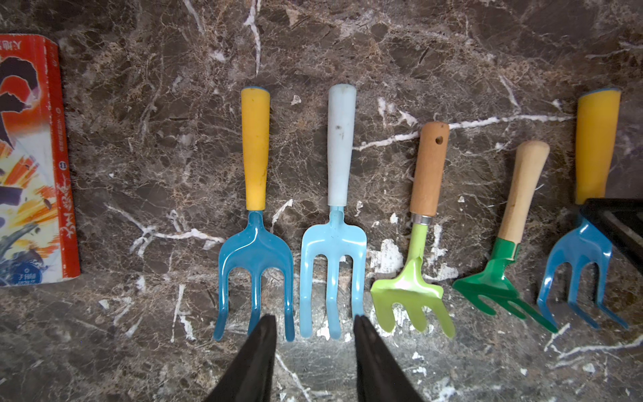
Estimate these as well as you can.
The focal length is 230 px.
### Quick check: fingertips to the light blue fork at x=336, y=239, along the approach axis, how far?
Approximately 11.3 centimetres.

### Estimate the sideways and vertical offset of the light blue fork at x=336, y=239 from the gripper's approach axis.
Right 2.1 centimetres, then down 4.0 centimetres.

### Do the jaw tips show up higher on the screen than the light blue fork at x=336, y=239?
No.

